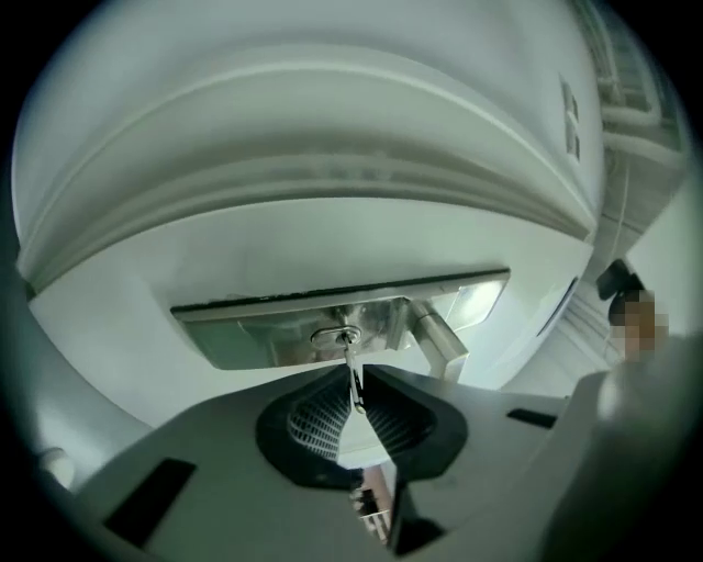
The keyhole near [331, 335] further away than the surface at [271, 233]? (yes/no) -> Yes
Check whether the distance from the camera to the surface at [383, 243] is below 0.2 m. (yes/no) -> Yes
Tell me the distance from the viewpoint to the surface at [326, 242]. [m] -> Estimated at 0.094 m.
Is the distance from the camera to the surface at [424, 394] greater than the distance to the surface at [338, 347]? (yes/no) -> No
What's the distance to the surface at [395, 225] from the camera position, in m? -> I'd say 0.099 m.
The surface at [393, 419] is how far from the camera, in m? -> I'd say 0.074 m.
From the keyhole near [331, 335], how far is the surface at [326, 242], in m? -> It comes to 0.072 m.
